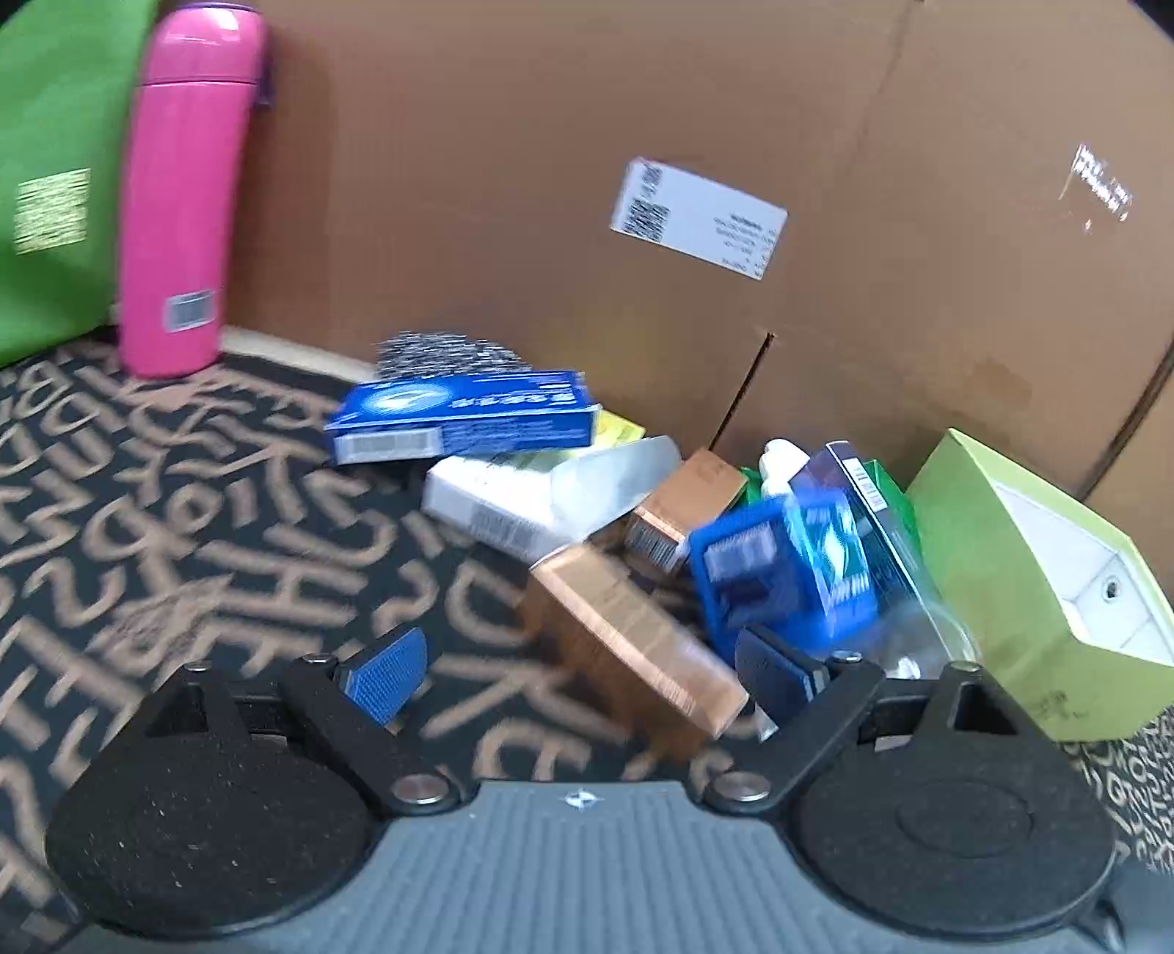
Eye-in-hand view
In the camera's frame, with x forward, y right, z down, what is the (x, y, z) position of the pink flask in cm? (18.8, -19.8, -12.1)
